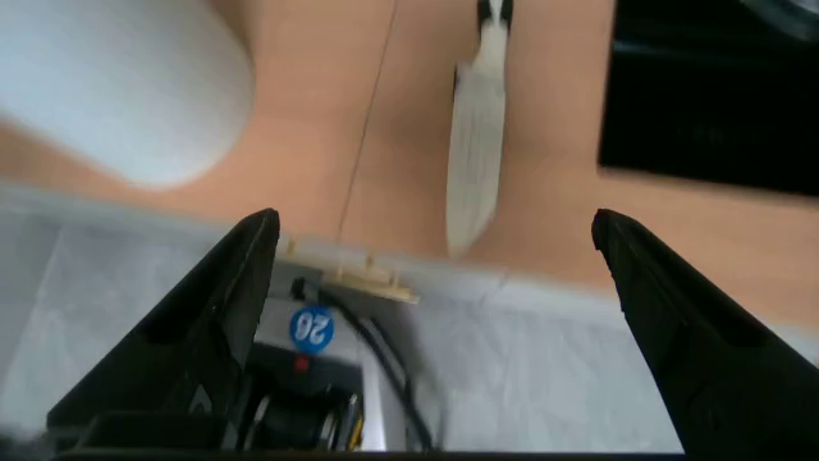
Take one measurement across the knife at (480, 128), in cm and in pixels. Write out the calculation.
Real size ~ 4.6 cm
Edges: (452, 126), (503, 130)
Apparent size = sqrt((503 - 452)**2 + (130 - 126)**2) = 51 px
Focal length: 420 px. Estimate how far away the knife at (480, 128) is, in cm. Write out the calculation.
Distance = focal length * real size / apparent size = 420 * 4.6 / 51 = 37.9 cm
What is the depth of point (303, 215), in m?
0.363
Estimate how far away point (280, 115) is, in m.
0.389
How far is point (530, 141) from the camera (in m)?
0.366
